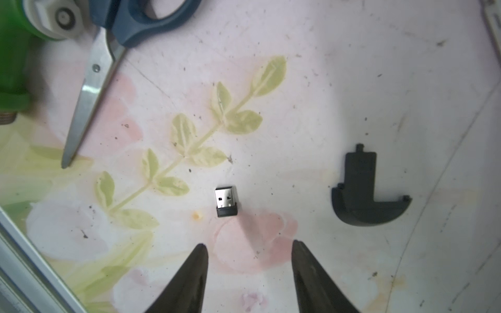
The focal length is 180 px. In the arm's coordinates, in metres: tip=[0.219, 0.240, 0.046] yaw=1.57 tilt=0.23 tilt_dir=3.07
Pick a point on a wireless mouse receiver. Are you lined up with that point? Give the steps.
Wireless mouse receiver: at (226, 200)
Spot straight below the gripper: (248, 214)
Offset right in the image ~ -0.016 m
Offset up in the image ~ 0.012 m
Image right, in the arm's axes = (cos(yaw), sin(yaw)) = (cos(1.57), sin(1.57)) = (0.001, 1.000)
Image up, in the arm's axes = (-sin(yaw), cos(yaw)) = (-1.000, 0.001)
Move = offset right * image right + offset up * image up = -0.016 * (0.001, 1.000) + 0.012 * (-1.000, 0.001) = (-0.012, -0.016) m
New position = tip + move = (0.219, 0.240) + (-0.012, -0.016) = (0.207, 0.224) m
Distance to move = sqrt((-0.012)**2 + (-0.016)**2) = 0.02000 m
Lined up (within 0.02 m)? 0.02000 >= 0.02, so no
